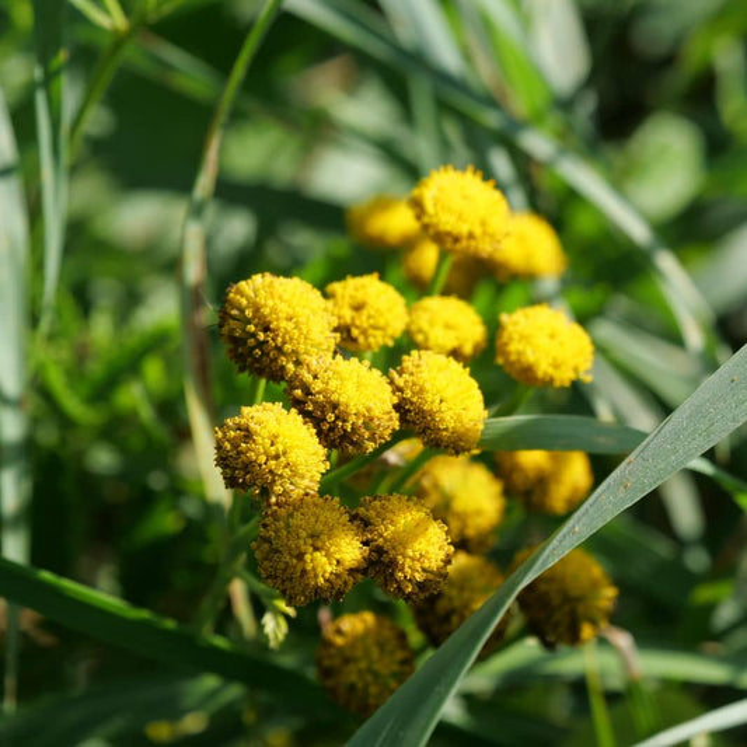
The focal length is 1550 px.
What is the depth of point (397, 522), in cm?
13.0
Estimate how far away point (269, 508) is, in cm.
13.0
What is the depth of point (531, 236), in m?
0.172
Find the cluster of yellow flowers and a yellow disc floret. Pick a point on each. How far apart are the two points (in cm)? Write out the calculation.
Cluster of yellow flowers: at (388, 402), depth ~ 13.4 cm
Yellow disc floret: at (275, 324), depth ~ 13.5 cm
Gap in the image plane ~ 1.2 cm
Depth gap = 13.5 - 13.4 = 0.1 cm
Total distance = sqrt(gap in the image plane**2 + depth gap**2) = sqrt(1.2**2 + 0.1**2) = 1.2 cm
